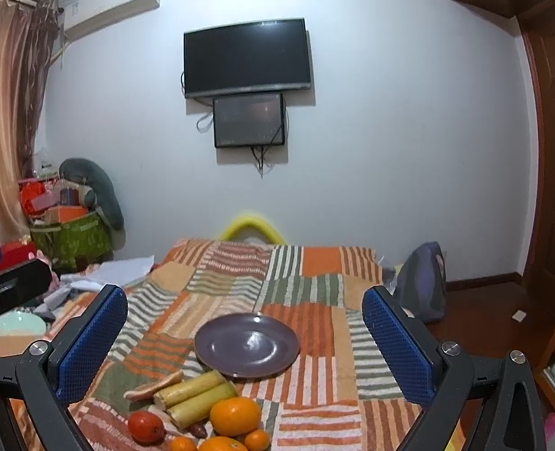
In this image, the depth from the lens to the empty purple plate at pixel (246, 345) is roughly 49.8 cm.
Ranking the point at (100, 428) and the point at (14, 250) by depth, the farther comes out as the point at (14, 250).
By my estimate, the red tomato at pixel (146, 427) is 25.4 cm from the camera.
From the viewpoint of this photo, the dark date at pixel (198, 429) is 28.8 cm away.
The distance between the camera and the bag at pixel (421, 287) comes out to 138.4 cm.
